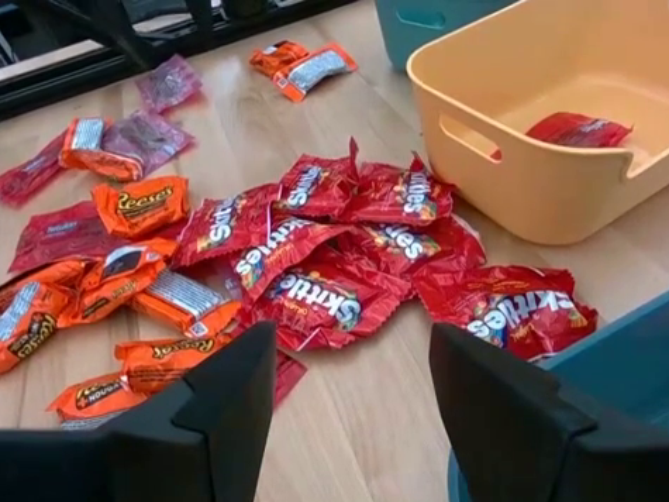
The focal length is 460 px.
Q: how wide the orange candy packet seen at (142, 206) is? Measure in inches.
A: I'd say 2.4 in.
Q: Now determine: the pink packet seen at (26, 178) or the orange bin seen at (634, 64), which is farther from the camera?
A: The pink packet, I'd say.
